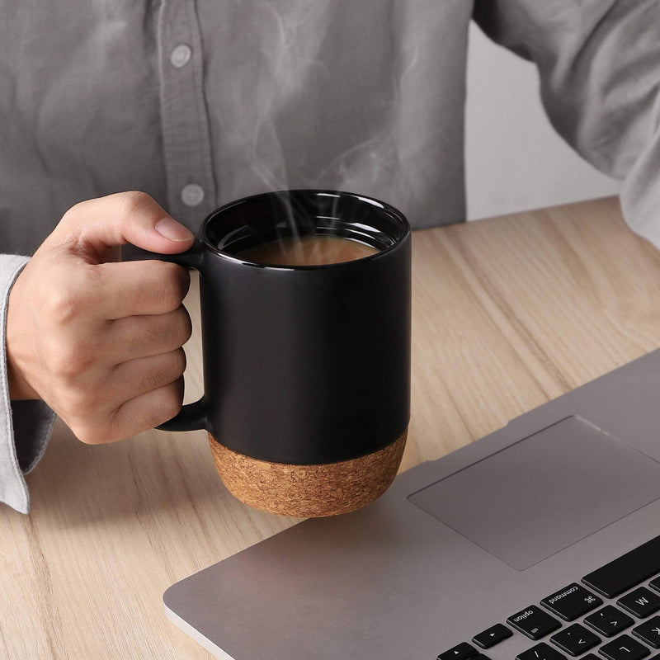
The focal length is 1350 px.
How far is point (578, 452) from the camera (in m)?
0.593
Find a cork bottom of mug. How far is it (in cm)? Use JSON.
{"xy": [308, 480], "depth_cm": 51.5}
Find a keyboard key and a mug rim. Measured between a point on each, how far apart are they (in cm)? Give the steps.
Keyboard key: at (572, 601), depth ≈ 50.1 cm
Mug rim: at (301, 191), depth ≈ 53.5 cm
Offset in the image plane ≈ 18.5 cm
Depth offset = 53.5 − 50.1 = 3.4 cm
Straight-line distance = √(offset in the image plane² + depth offset²) = √(18.5² + 3.4²) = 18.8 cm
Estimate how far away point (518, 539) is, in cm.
54.2
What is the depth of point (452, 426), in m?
0.634
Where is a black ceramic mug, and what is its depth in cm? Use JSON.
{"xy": [303, 353], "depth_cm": 49.3}
